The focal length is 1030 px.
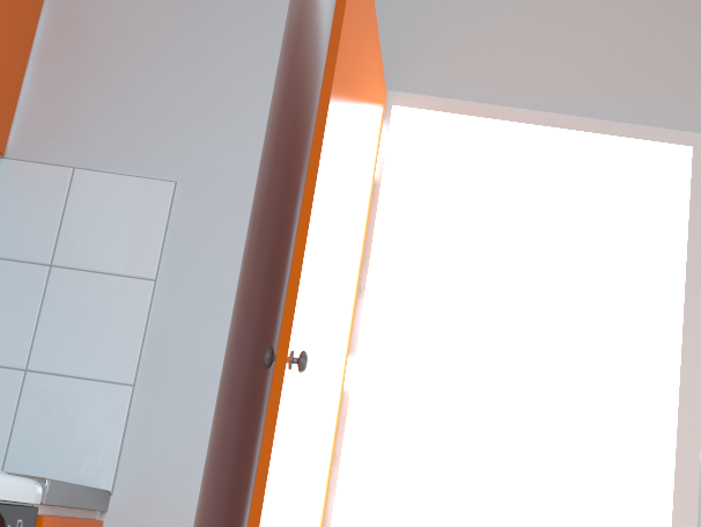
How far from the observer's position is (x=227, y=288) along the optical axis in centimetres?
182

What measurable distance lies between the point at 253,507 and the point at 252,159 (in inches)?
24.3

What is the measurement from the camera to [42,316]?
1.80 meters

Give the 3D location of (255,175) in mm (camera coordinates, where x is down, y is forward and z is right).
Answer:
(-161, 1873, -174)

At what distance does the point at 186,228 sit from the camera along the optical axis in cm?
185

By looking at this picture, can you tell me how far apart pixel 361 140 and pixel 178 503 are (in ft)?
3.34

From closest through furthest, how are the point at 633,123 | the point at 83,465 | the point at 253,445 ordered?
the point at 83,465
the point at 253,445
the point at 633,123

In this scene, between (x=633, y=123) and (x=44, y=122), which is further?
(x=633, y=123)

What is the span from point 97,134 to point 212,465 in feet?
2.08

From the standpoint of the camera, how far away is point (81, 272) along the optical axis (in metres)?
1.82

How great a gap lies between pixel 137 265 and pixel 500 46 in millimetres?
1518

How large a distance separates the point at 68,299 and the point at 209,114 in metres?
0.42

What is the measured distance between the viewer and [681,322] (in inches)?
107

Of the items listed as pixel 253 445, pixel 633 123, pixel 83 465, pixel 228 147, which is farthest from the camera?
pixel 633 123

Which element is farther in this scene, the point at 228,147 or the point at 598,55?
the point at 598,55

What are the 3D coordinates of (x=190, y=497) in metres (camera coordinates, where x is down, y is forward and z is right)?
(0.39, 1.73, -0.27)

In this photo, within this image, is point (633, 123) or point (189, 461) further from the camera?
point (633, 123)

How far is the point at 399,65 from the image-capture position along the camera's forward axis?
9.61 feet

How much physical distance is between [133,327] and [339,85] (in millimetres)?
607

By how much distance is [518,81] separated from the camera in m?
2.91

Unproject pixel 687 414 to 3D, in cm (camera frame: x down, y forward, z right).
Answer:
(39, 264, 87)

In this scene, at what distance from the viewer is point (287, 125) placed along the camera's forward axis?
7.26 feet

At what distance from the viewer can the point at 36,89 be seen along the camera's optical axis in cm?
192
